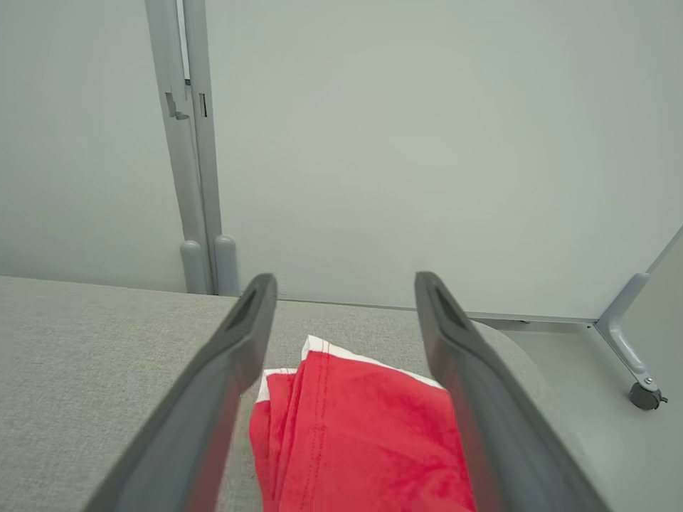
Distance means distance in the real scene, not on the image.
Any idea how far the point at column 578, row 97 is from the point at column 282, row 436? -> ~64.6 cm
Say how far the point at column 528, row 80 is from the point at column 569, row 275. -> ~46.1 cm
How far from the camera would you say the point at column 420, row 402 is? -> ~25.1 cm
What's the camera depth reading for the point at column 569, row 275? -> ~78.7 cm
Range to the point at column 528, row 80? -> ~53.2 cm
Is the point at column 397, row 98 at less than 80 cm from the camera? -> yes
